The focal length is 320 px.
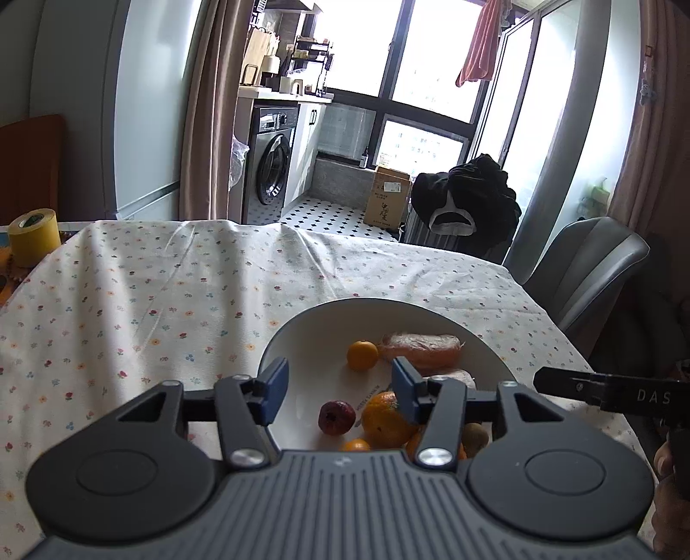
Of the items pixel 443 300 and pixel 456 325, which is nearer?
pixel 456 325

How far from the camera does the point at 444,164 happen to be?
255.0cm

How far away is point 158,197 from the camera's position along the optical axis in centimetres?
90.4

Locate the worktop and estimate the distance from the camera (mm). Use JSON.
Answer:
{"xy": [130, 302], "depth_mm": 264}

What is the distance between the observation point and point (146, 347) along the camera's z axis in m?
0.23

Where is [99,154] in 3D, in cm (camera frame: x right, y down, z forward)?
(-64.9, -35.6, 62.7)

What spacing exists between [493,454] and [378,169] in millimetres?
2593

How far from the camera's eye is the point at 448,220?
114.7cm

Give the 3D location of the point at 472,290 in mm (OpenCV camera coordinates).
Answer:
(188, 5, 429)

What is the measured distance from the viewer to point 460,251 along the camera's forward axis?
3.916ft

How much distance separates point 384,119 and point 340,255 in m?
2.45

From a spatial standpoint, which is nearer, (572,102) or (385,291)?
(385,291)

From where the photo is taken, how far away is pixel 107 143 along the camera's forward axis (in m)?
0.61

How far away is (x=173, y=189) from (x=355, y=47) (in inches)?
86.11

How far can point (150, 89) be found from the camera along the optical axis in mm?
664

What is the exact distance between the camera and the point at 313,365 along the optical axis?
239 millimetres

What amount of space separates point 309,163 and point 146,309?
8.112 ft

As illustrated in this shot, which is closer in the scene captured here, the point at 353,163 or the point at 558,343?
the point at 558,343
